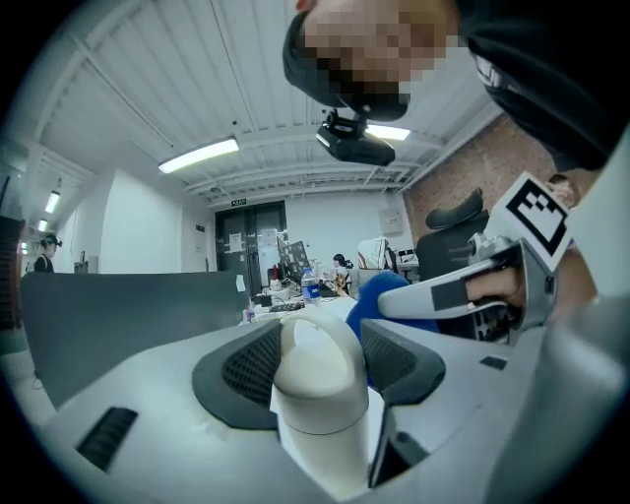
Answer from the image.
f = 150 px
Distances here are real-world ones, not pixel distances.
The Euclidean distance from pixel x=248, y=134 to pixel x=423, y=226 measures 3.6 metres.
In this photo, of pixel x=260, y=153 and pixel x=393, y=195, the one closer to the camera is pixel x=260, y=153.
The actual distance between pixel x=417, y=139 and pixel x=393, y=195 is close to 1.8 metres.
